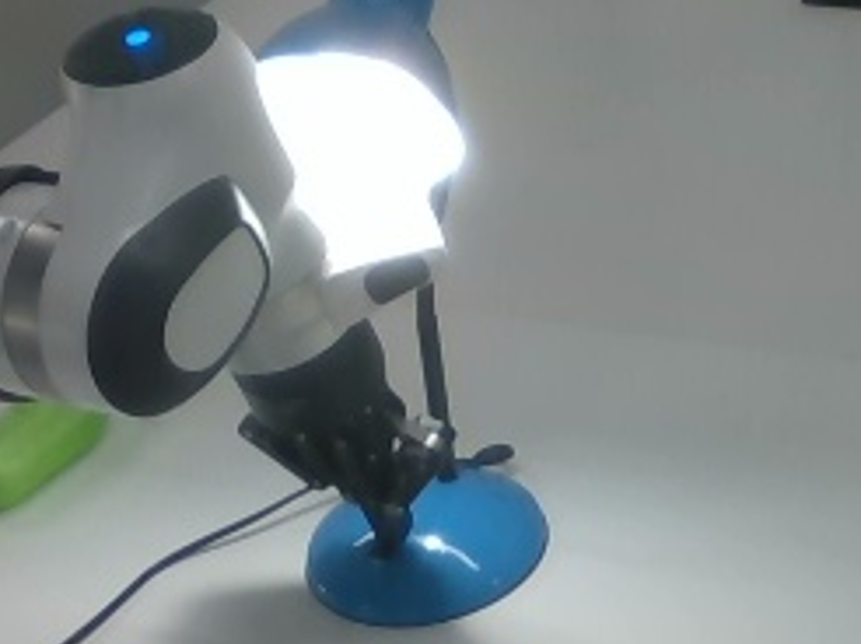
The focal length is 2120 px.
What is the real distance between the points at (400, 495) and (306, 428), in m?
0.084
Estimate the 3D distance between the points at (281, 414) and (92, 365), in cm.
18.1
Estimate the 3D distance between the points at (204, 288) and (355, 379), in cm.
16.2
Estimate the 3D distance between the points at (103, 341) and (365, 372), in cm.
20.2
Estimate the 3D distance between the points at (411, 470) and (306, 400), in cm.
8.0
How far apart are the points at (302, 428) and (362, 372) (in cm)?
4.1
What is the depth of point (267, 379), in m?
1.045
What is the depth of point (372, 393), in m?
1.080
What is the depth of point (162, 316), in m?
0.898
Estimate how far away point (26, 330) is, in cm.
90.2
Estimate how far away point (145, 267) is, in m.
0.894
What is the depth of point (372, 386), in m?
1.079
